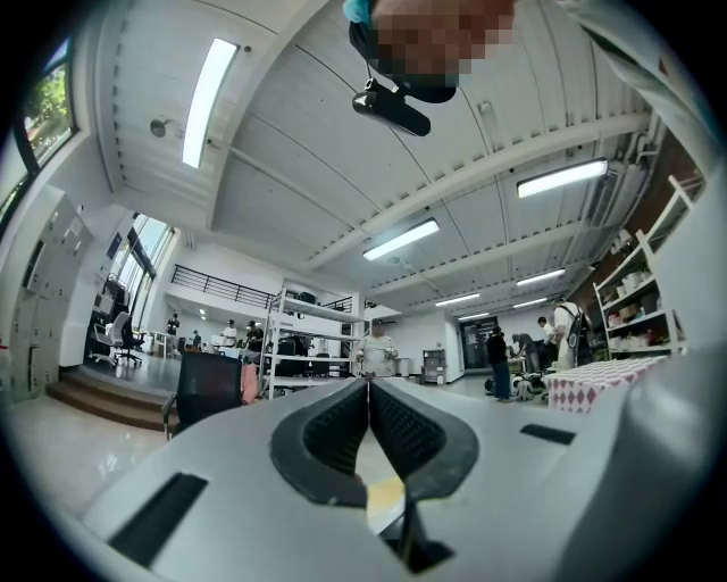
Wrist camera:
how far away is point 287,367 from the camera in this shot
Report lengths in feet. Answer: It's about 9.8 feet away.
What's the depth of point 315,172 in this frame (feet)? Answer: About 5.3 feet.
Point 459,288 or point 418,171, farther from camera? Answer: That would be point 459,288.
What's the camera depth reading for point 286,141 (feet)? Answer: I'd say 4.1 feet.
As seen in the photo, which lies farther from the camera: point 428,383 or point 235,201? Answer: Point 428,383 is the more distant one.
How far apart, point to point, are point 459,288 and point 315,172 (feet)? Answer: Estimated: 14.9 feet.
